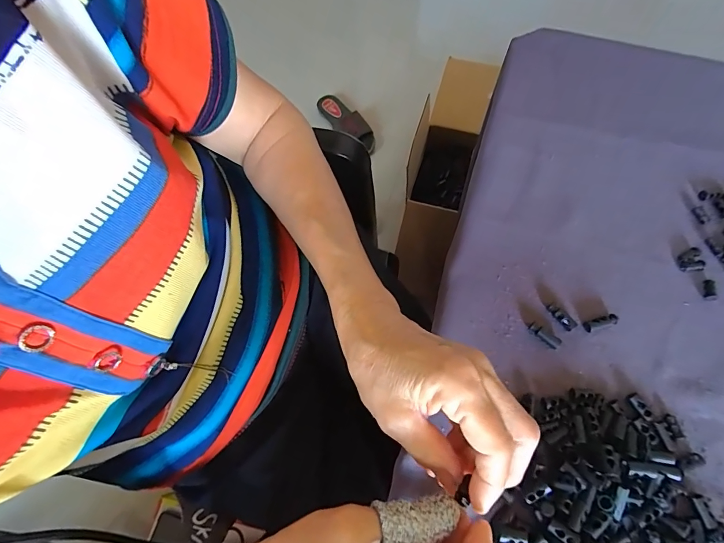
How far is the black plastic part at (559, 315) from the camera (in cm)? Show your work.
Edge pixels: (549, 303), (573, 329)
Actual size ≈ 2.8 cm
Size in the image = √((573 - 549)² + (329 - 303)²) = 35 px
Focal length ≈ 380 px
Depth = focal length × actual size / size in the image = 380 × 2.8 / 35 = 30.4 cm
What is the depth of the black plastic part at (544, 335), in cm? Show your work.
Edge pixels: (528, 323), (558, 346)
Actual size ≈ 3.0 cm
Size in the image = √((558 - 528)² + (346 - 323)²) = 38 px
Depth = focal length × actual size / size in the image = 380 × 3.0 / 38 = 30.0 cm
